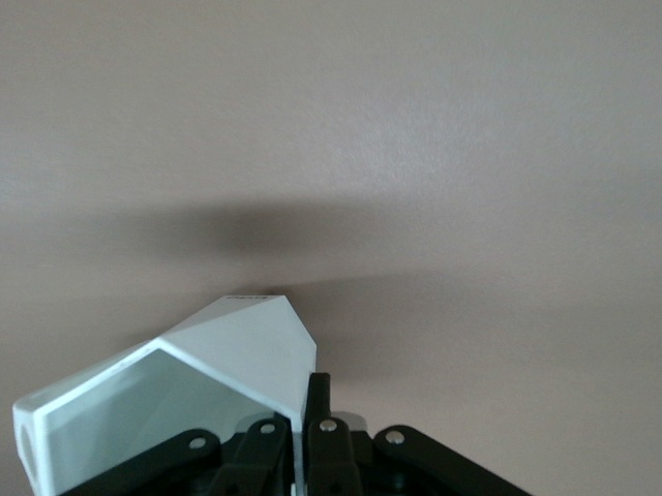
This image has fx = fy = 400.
> what is distance of the cup at (197, 393) to the camera
Report lengths in meters.
0.184
> how far away is the point at (234, 224) from the cup at (197, 393)
Report lengths in meters.
0.096
> From this vantage point, how far off is the point at (234, 224) (meters)?
0.235
> Determine whether the point at (324, 140) is located at a distance greater than 0.09 m from the camera.
yep
> Compute the depth of the point at (307, 69) in camera coordinates. Report lengths in meters.
0.220
